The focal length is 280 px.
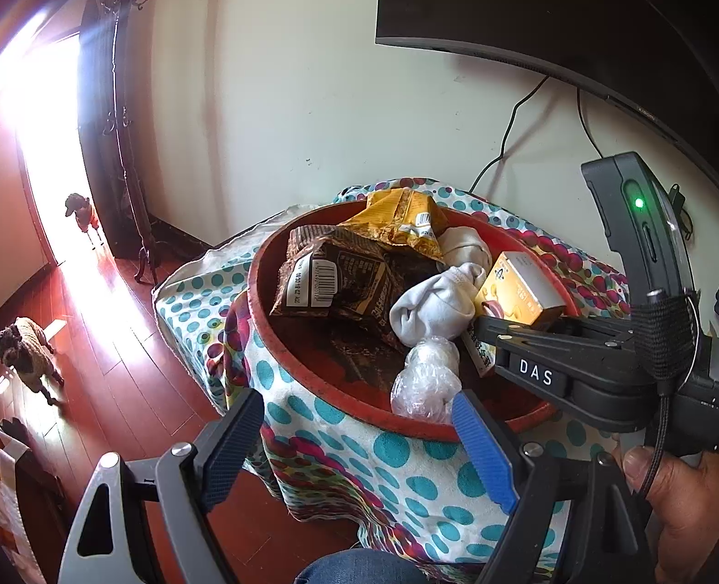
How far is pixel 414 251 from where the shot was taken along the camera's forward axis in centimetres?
26.3

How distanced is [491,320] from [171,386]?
0.983 meters

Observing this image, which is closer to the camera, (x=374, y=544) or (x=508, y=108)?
(x=374, y=544)

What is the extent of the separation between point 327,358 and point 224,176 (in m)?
1.030

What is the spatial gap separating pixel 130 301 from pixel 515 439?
1.562m

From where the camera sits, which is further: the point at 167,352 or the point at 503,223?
the point at 167,352

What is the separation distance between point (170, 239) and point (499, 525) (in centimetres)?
187.8

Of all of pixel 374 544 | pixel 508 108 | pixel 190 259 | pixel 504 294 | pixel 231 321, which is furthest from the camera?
pixel 190 259

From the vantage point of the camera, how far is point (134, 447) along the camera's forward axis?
1.862 feet

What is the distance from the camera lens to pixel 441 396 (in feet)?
0.474

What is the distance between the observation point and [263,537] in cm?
46.6

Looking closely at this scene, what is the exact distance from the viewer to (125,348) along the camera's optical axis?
862 mm

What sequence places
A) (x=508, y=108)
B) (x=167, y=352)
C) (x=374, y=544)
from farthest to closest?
(x=167, y=352) → (x=508, y=108) → (x=374, y=544)

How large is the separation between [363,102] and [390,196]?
1.289 feet

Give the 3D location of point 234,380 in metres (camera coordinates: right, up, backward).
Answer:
(-0.143, -0.100, -0.288)

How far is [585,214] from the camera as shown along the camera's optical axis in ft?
1.318

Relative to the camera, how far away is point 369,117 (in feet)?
1.829

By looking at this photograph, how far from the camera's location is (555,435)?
159 mm

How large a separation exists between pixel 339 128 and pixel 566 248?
56.1 centimetres

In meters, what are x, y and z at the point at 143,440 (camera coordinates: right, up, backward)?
(-0.683, -0.450, -0.596)

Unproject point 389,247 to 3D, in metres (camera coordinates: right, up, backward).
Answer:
(0.028, 0.042, -0.263)

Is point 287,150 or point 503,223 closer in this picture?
point 503,223

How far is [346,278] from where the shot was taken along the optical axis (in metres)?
0.212
